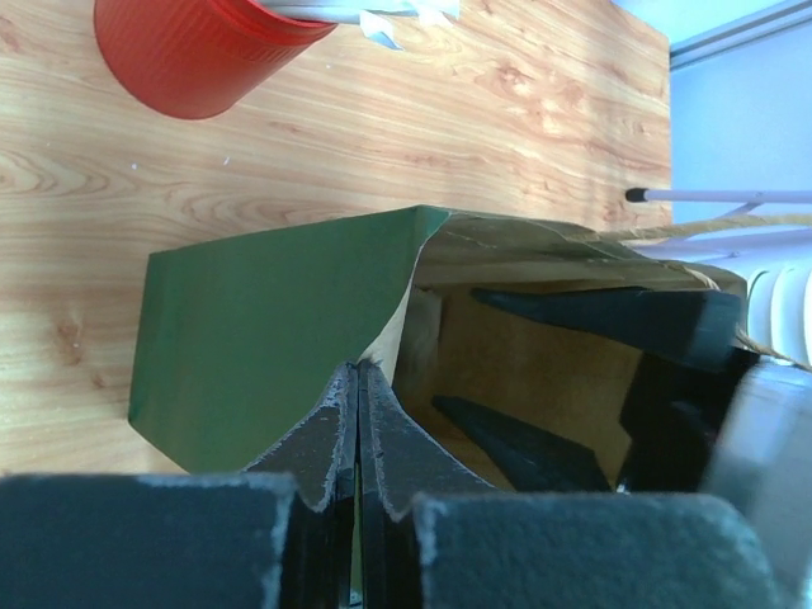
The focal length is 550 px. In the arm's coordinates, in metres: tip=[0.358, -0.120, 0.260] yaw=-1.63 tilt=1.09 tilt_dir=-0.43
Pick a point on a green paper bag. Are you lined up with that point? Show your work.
Green paper bag: at (273, 305)
Going straight down, the gripper lands at: (211, 365)
Error right in the image ≈ 0.008 m
Error up in the image ≈ 0.023 m
Image right, in the arm's axes = (cos(yaw), sin(yaw)) = (cos(-1.63), sin(-1.63)) = (-0.059, -0.998)
Image up, in the arm's axes = (-sin(yaw), cos(yaw)) = (0.998, -0.059)
Move = error right × image right + error up × image up = 0.008 × (-0.059, -0.998) + 0.023 × (0.998, -0.059) = (0.022, -0.009) m
Target = tip + move = (0.358, -0.120) + (0.022, -0.009) = (0.380, -0.129) m
Length of the move = √(0.022² + (-0.009)²) = 0.024 m
Lined up (within 0.02 m)? 0.024 ≥ 0.02, so no
